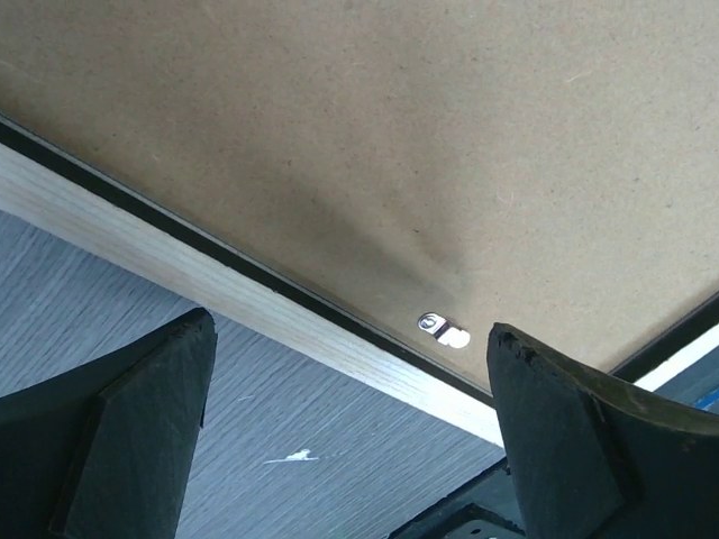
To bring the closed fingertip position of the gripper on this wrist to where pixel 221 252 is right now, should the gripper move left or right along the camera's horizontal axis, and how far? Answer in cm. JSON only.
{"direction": "left", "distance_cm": 3.8}

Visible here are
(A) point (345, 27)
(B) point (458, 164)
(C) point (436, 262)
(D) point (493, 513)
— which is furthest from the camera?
(D) point (493, 513)

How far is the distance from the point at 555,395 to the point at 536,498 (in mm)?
28

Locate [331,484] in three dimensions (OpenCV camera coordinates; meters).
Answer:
(-0.013, 0.105, 0.235)

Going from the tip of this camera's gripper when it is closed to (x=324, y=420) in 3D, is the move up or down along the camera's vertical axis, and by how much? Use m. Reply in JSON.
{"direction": "down", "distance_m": 0.045}

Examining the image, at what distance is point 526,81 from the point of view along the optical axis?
0.434ft

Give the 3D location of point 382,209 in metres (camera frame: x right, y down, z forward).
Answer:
(0.007, -0.018, 0.147)

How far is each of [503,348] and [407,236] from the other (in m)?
0.046

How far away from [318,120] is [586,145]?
84mm

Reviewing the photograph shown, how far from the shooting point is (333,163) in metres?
0.134

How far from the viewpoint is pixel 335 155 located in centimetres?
13.3

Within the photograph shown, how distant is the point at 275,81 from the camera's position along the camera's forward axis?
0.388 feet

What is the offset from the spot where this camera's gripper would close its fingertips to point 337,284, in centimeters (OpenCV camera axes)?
(-0.5, -1.4, 1.1)

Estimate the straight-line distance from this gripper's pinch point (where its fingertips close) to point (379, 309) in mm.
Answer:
24

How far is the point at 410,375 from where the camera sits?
0.187m

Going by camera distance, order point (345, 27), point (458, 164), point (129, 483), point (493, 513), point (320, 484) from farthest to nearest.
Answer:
point (493, 513) > point (320, 484) > point (458, 164) > point (345, 27) > point (129, 483)

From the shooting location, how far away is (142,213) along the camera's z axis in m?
0.127

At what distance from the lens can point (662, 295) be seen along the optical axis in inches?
8.05

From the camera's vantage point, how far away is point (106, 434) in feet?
0.273

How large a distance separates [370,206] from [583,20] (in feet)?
0.246

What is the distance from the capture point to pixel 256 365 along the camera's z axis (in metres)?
0.178

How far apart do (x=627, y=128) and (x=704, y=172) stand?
44 mm

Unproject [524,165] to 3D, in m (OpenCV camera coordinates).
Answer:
(0.050, -0.032, 0.148)

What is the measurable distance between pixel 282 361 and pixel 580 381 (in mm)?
111

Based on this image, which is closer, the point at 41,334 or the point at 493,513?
the point at 41,334

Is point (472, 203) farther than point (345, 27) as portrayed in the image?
Yes
